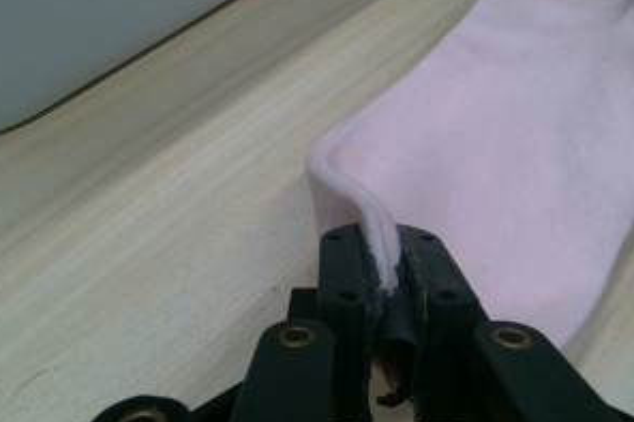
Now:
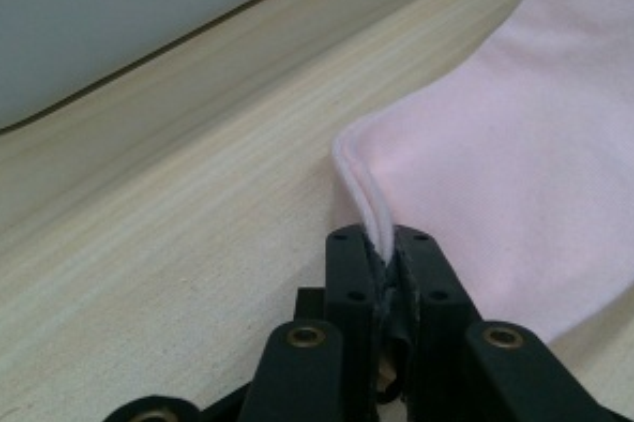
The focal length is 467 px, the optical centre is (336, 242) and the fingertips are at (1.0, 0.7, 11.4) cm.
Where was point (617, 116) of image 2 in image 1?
[569, 118]
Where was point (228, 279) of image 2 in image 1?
[217, 259]
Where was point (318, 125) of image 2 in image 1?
[295, 119]
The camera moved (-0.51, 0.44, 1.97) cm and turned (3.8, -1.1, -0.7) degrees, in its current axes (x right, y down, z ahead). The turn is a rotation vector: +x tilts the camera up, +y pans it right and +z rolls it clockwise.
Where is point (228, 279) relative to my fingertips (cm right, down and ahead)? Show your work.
Match in image 1: (217, 259)
Lens distortion: small
Without the rotation = (217, 259) rotated by (-3.8, 1.1, 0.7) degrees = (226, 289)
Shift in y = 289 - 279 = 10 px
Pixels from centre = 289 - 242 = 47 px
Depth = (focal length * move down - pixels from centre * move ahead) / shift = (467 * 0.44 - 47 * 1.97) / 10 = (205.48 - 92.59) / 10 = 112.89 / 10 = 11.3 cm
Right of the camera = (x - centre x) * depth / focal length = (228 - 336) * 11.3 / 467 = -2.6 cm
Down from the camera = (y - centre y) * depth / focal length = (279 - 242) * 11.3 / 467 = 0.9 cm
Offset = (right, down, depth) - fingertips = (-2.6, 0.9, 11.3) - (1.0, 0.7, 11.4) = (-3.6, 0.2, -0.1) cm
Is that point where the fingertips would close? maybe
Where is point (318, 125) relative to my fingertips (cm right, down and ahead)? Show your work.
Match in image 1: (295, 119)
Lens distortion: small
Without the rotation = (295, 119) rotated by (-3.8, 1.1, 0.7) degrees = (306, 151)
Shift in y = 151 - 125 = 26 px
Pixels from centre = 151 - 242 = -91 px
Depth = (focal length * move down - pixels from centre * move ahead) / shift = (467 * 0.44 - (-91) * 1.97) / 26 = (205.48 - (-179.27)) / 26 = 384.75 / 26 = 14.8 cm
Right of the camera = (x - centre x) * depth / focal length = (318 - 336) * 14.8 / 467 = -0.6 cm
Down from the camera = (y - centre y) * depth / focal length = (125 - 242) * 14.8 / 467 = -3.7 cm
Offset = (right, down, depth) - fingertips = (-0.6, -3.7, 14.8) - (1.0, 0.7, 11.4) = (-1.6, -4.4, 3.4) cm
Is that point where the fingertips would close? no
